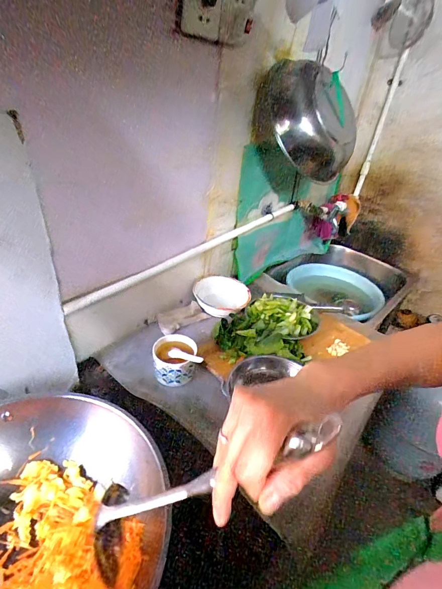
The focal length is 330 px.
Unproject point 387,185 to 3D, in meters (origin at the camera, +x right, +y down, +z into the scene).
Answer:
(0.623, -0.408, 1.231)

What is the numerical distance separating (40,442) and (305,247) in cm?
109.8

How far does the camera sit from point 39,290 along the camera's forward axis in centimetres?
57.5

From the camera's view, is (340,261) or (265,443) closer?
(265,443)

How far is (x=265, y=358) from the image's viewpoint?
68.9 cm

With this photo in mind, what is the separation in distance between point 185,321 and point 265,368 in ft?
0.896

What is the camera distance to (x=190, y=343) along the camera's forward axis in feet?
2.330

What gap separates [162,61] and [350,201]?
946 millimetres

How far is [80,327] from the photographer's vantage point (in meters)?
0.745

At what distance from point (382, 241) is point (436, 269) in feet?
0.728

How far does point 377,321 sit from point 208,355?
1.696 feet

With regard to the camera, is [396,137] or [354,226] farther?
[354,226]

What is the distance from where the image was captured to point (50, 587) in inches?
14.00

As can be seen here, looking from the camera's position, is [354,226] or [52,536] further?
[354,226]

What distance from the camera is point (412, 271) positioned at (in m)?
1.285

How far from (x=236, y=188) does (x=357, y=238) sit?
0.652 meters

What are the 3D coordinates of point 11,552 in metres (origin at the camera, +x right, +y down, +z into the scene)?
(-0.264, 0.325, 0.414)

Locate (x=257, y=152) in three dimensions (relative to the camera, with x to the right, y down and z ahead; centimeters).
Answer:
(9.6, -36.7, 85.0)

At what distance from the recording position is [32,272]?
0.556 meters

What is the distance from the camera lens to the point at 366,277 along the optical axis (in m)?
1.314

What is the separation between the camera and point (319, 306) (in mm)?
894

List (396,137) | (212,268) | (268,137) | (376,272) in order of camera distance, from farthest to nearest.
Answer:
(376,272), (396,137), (212,268), (268,137)

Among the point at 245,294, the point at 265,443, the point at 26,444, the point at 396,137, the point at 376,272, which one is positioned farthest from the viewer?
the point at 376,272
